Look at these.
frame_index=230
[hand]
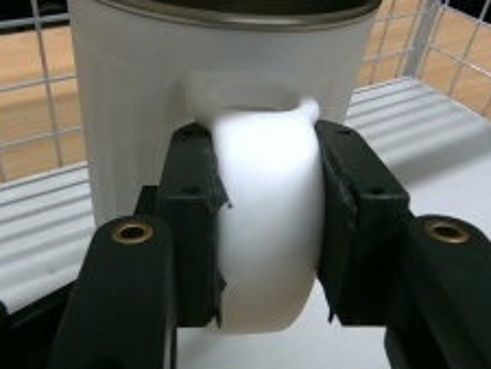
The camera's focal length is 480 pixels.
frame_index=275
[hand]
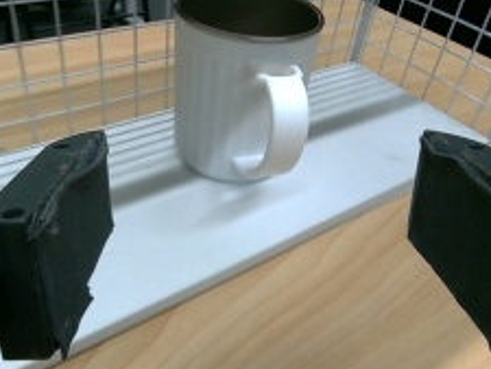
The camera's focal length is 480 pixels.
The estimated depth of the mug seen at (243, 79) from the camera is 25.6 cm.
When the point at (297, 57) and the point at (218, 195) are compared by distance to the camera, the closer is the point at (297, 57).
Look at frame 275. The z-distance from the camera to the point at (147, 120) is 34.8 cm.
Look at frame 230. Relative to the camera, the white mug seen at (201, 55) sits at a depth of 9.8 cm.
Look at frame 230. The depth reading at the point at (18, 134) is 25.2 cm.
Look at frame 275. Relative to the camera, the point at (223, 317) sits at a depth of 24.8 cm.
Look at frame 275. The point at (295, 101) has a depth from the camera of 24.3 cm.
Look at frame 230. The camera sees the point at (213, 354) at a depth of 15.3 cm.
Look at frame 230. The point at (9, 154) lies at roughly 23.6 cm from the camera.
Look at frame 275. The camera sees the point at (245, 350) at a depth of 23.5 cm.
